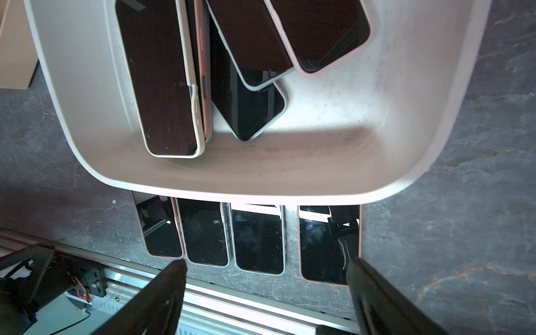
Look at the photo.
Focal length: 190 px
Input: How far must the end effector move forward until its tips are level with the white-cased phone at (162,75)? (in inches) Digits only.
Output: 5.7
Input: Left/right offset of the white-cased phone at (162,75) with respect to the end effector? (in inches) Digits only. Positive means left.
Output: +4.1
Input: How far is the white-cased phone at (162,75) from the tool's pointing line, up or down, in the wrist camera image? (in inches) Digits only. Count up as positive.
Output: +3.1
